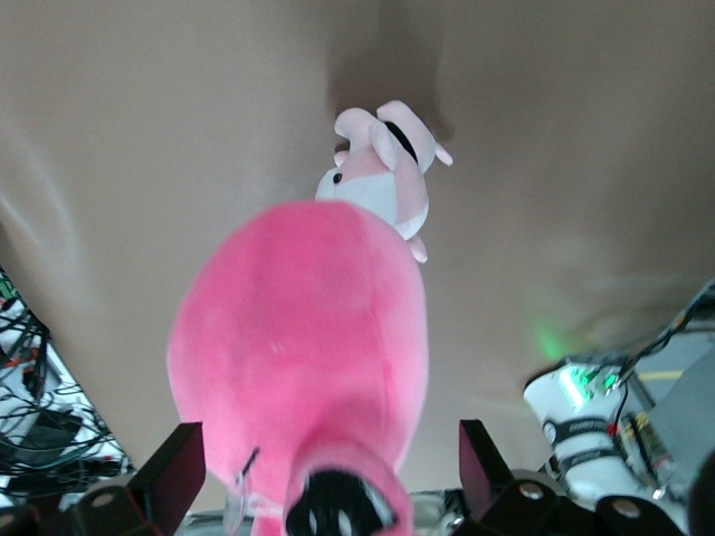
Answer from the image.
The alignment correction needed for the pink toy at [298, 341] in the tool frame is 0.6 in to the left and 1.0 in up.
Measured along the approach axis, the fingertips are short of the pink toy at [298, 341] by 1.0 in.
